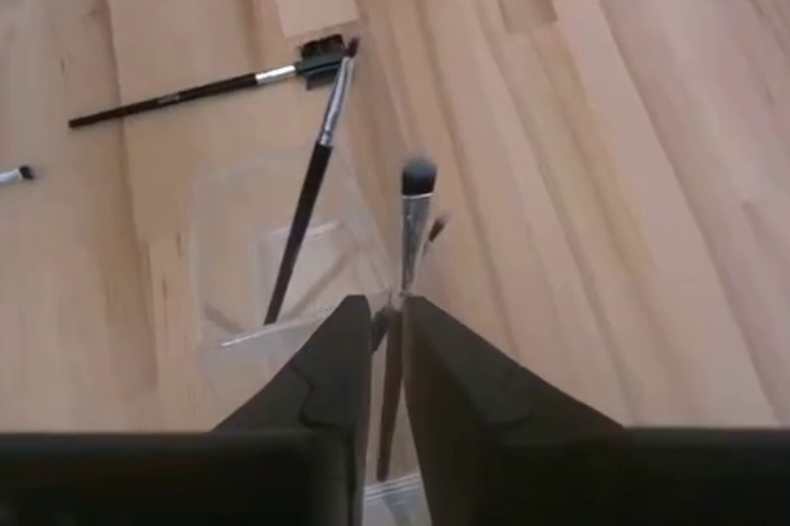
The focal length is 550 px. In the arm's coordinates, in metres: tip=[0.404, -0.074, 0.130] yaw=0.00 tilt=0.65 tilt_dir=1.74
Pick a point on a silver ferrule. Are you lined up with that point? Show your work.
Silver ferrule: at (281, 73)
Spot straight below the gripper: (399, 357)
Error right in the picture ≈ -0.057 m
Error up in the picture ≈ 0.142 m
Picture right, in the arm's axes = (cos(yaw), sin(yaw)) = (cos(0.00), sin(0.00)) = (1.000, 0.000)
Picture up, in the arm's axes = (-sin(yaw), cos(yaw)) = (0.000, 1.000)
Move = error right · picture right + error up · picture up = -0.057 · (1.000, 0.000) + 0.142 · (0.000, 1.000) = (-0.057, 0.142) m
New position = tip + move = (0.404, -0.074) + (-0.057, 0.142) = (0.347, 0.068) m
Length of the move = √((-0.057)² + 0.142²) = 0.153 m
Lined up (within 0.02 m)? 0.153 ≥ 0.02, so no
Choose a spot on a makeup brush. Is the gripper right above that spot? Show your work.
Makeup brush: at (326, 138)
Spot straight below the gripper: (399, 357)
Error right in the picture ≈ -0.021 m
Error up in the picture ≈ 0.064 m
Picture right, in the arm's axes = (cos(yaw), sin(yaw)) = (cos(0.00), sin(0.00)) = (1.000, 0.000)
Picture up, in the arm's axes = (-sin(yaw), cos(yaw)) = (0.000, 1.000)
Move = error right · picture right + error up · picture up = -0.021 · (1.000, 0.000) + 0.064 · (0.000, 1.000) = (-0.021, 0.064) m
New position = tip + move = (0.404, -0.074) + (-0.021, 0.064) = (0.383, -0.010) m
Length of the move = √((-0.021)² + 0.064²) = 0.067 m
Lined up (within 0.02 m)? 0.067 ≥ 0.02, so no
